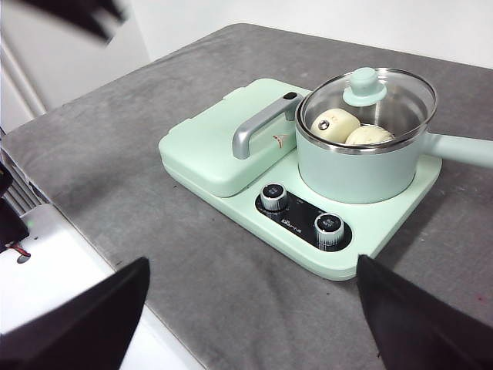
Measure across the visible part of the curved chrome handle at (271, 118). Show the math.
Real size: about 13.0 cm
Opposite edges: (232, 150), (301, 95)
Apparent size = sqrt((301 - 232)^2 + (150 - 95)^2) = 88 px
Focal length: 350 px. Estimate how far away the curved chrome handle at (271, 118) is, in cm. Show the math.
Depth = focal length * real size / apparent size = 350 * 13.0 / 88 = 51.7 cm
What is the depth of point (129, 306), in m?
0.105
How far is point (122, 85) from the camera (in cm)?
90.2
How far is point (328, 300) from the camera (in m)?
0.401
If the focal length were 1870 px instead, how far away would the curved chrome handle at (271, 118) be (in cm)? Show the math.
Depth = focal length * real size / apparent size = 1870 * 13.0 / 88 = 276.2 cm
